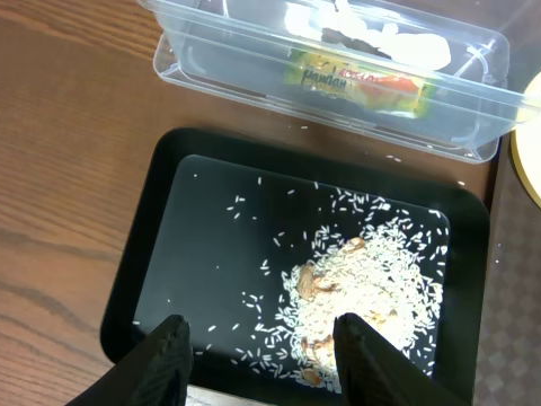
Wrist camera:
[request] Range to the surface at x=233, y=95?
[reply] 34 centimetres
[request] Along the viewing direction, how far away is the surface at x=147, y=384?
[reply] 7 centimetres
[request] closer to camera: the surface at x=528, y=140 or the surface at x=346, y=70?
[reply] the surface at x=346, y=70
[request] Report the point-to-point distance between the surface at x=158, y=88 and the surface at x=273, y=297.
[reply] 22 centimetres
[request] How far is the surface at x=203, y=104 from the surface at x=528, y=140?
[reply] 30 centimetres
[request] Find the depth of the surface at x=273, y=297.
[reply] 31 centimetres
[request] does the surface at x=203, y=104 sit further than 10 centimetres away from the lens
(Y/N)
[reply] Y
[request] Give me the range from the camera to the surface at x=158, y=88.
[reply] 34 centimetres
